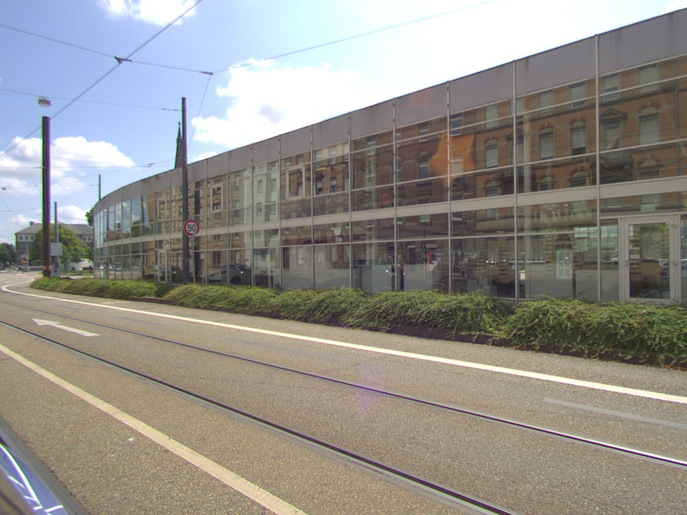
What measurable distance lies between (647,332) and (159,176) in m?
28.0

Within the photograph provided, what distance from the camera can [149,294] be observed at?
18.1 m

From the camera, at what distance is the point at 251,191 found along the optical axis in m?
21.3

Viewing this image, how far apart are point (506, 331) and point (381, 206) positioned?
8583 mm

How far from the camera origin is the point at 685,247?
973 cm

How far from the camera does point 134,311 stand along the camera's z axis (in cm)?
1436

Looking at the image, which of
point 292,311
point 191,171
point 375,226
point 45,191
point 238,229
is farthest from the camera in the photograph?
point 45,191

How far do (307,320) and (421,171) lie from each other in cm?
1201

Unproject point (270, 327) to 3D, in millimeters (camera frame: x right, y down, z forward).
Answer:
(-1735, 1607, 10323)

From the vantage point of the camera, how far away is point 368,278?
1675 centimetres

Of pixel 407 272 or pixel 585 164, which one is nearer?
pixel 407 272

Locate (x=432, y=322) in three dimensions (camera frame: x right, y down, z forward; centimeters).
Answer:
(180, 127, 863)

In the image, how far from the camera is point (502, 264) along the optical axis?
27.0m

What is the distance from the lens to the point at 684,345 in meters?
5.90

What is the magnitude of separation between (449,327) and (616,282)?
622 cm

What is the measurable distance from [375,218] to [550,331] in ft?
31.0

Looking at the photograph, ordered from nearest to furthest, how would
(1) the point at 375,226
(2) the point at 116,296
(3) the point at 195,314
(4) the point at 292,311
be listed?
(4) the point at 292,311 < (3) the point at 195,314 < (1) the point at 375,226 < (2) the point at 116,296

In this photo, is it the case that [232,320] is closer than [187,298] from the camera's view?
Yes

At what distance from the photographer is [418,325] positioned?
891 centimetres

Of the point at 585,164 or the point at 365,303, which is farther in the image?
the point at 585,164

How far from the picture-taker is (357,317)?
9975mm

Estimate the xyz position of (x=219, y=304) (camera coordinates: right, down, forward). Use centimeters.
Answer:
(-399, 146, 1411)

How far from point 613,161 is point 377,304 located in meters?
18.2
